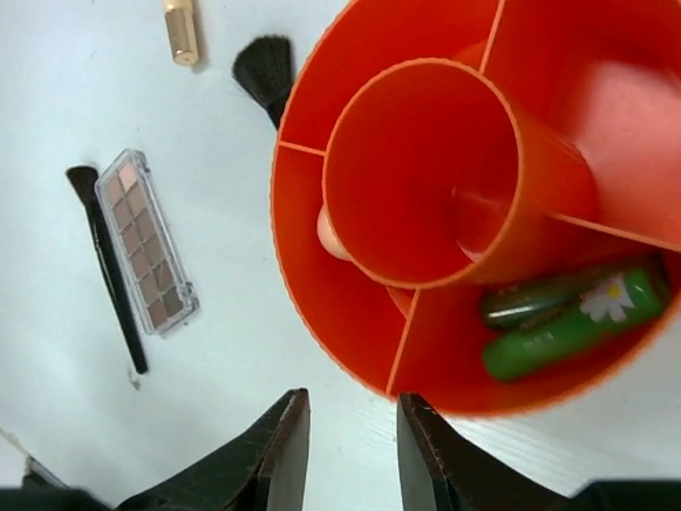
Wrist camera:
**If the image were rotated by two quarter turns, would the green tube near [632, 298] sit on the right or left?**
left

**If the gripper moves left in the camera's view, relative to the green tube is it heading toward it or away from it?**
away from it

